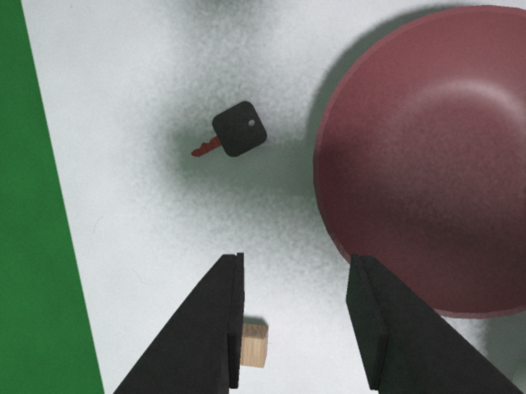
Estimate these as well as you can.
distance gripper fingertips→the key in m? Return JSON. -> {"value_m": 0.127}
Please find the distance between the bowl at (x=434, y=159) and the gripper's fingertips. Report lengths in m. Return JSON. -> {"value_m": 0.133}
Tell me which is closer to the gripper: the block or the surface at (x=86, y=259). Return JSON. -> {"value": "block"}
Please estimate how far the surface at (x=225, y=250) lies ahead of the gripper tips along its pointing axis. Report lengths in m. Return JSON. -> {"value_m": 0.101}
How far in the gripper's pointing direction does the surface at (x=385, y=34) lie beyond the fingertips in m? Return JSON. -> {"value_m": 0.137}
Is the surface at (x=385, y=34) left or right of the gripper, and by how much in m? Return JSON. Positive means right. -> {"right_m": 0.057}
